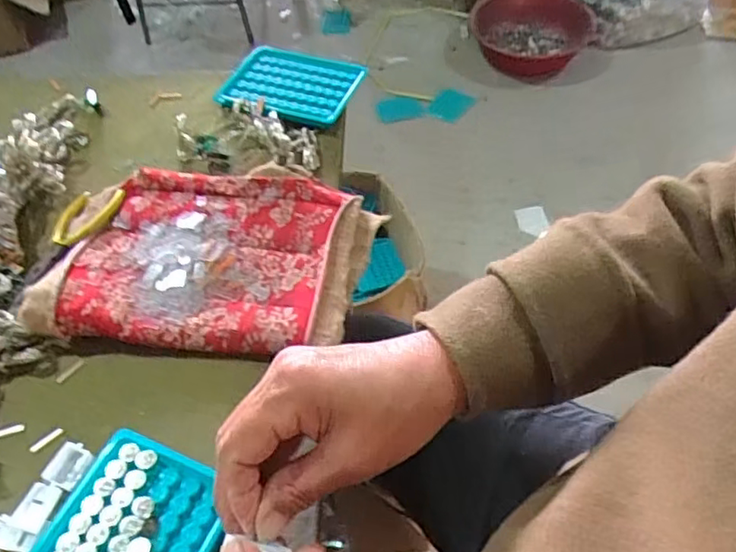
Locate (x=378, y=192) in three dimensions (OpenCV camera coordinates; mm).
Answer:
(19, -155, 1115)

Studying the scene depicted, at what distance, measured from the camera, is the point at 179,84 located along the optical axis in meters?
0.638

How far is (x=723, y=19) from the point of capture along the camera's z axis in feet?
5.570

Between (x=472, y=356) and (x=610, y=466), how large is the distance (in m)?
0.074

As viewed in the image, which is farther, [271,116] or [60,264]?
[271,116]

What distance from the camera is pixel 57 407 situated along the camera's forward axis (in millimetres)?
416

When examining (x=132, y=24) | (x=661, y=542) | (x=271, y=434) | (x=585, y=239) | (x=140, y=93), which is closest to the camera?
(x=661, y=542)

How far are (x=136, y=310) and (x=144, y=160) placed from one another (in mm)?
200

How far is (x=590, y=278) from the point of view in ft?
0.957

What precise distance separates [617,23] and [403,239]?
1028 mm

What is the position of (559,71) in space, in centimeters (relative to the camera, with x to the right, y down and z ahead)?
(53.2, -56.8, 166.1)

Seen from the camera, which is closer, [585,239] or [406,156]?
[585,239]

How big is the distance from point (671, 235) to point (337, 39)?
1819 millimetres

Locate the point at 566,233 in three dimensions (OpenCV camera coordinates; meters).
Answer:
(0.102, -0.022, 0.309)

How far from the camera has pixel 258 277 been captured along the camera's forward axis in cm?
45.7

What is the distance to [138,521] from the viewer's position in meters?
0.348

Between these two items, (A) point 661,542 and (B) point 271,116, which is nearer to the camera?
(A) point 661,542

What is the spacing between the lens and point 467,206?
1.428 m

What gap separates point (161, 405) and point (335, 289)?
146 millimetres

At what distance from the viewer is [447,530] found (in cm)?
49.2

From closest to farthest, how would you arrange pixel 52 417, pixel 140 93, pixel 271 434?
pixel 271 434, pixel 52 417, pixel 140 93

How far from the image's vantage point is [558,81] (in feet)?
5.458

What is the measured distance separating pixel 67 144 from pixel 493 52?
1368mm
